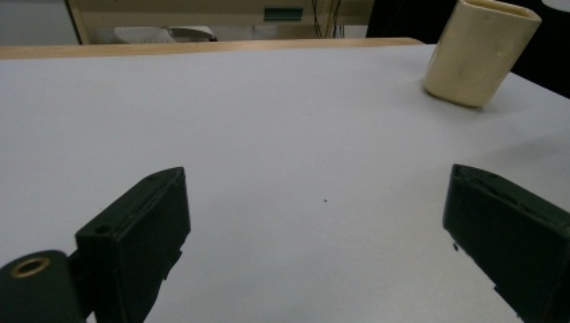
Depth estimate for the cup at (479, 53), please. approx. 328 millimetres
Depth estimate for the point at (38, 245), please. approx. 166 millimetres
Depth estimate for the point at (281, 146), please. approx. 264 millimetres
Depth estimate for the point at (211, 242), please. approx. 181 millimetres
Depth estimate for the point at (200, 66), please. approx. 365 millimetres
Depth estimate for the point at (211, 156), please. approx. 241 millimetres
